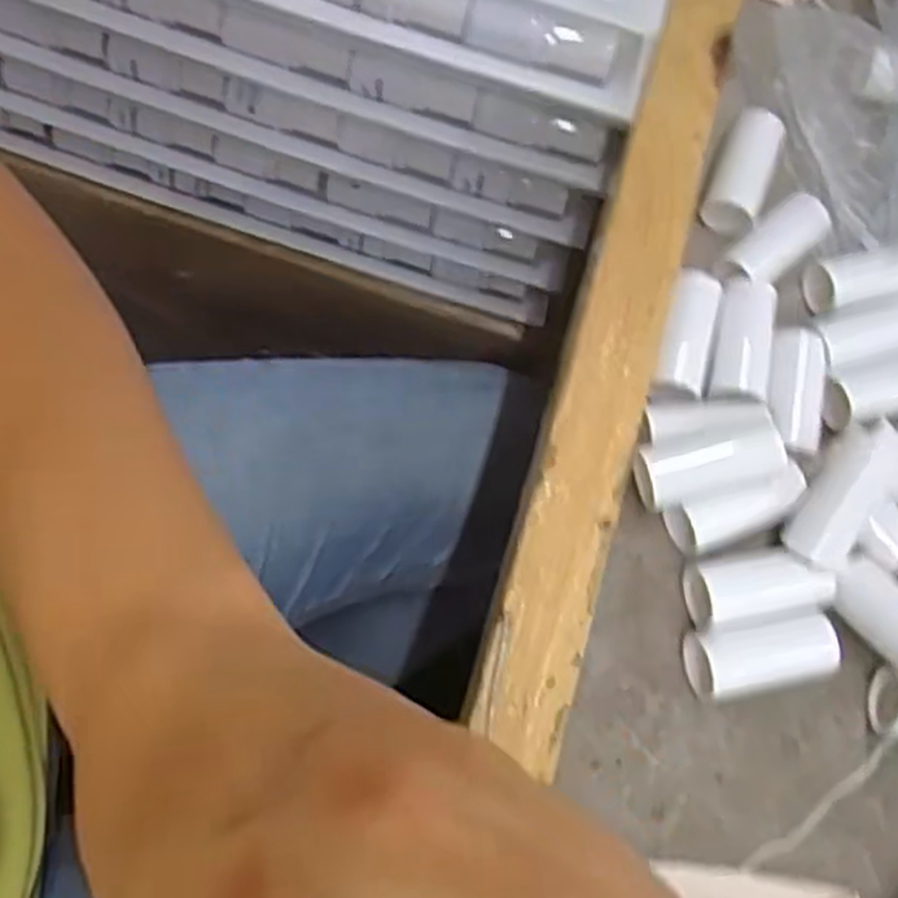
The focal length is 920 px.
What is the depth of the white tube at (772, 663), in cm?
29.9
